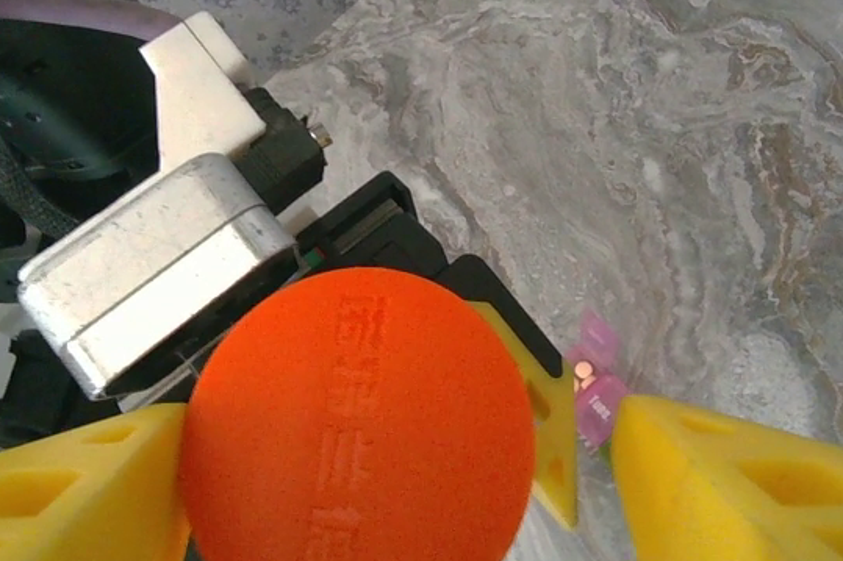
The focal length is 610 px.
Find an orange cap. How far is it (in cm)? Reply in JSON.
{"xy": [358, 432], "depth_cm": 8.2}
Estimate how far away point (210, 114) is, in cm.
11.7
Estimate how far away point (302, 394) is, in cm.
8.4
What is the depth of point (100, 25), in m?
0.125
